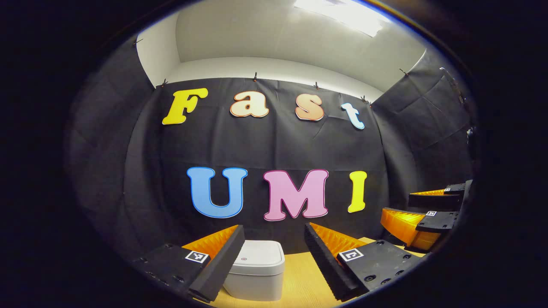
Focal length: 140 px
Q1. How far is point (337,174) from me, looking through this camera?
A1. About 72.7 cm

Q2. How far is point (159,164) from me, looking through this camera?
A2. About 61.7 cm

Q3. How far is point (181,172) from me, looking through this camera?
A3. About 63.5 cm

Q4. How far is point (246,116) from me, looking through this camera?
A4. About 75.4 cm

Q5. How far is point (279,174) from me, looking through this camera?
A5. About 69.8 cm

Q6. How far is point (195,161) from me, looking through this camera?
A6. About 65.7 cm

